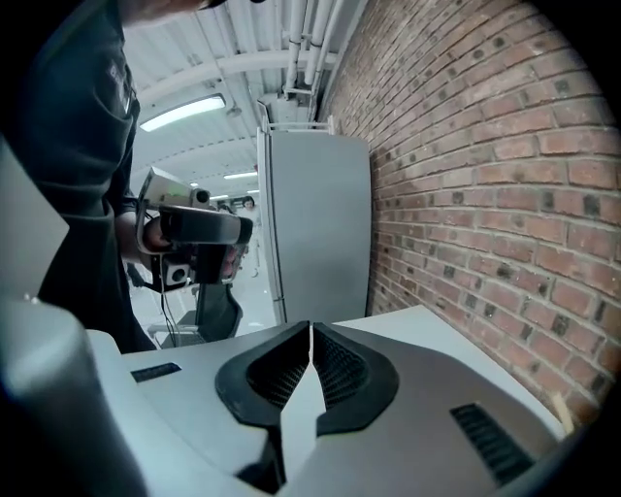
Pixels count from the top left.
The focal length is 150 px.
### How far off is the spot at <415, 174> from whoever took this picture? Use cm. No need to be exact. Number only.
46

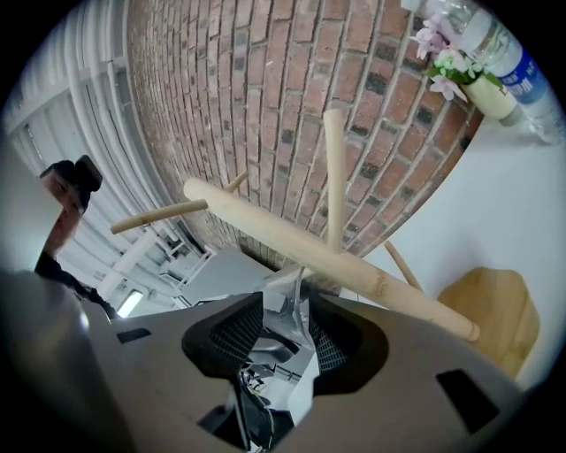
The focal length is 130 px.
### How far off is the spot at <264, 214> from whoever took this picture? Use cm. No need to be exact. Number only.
8

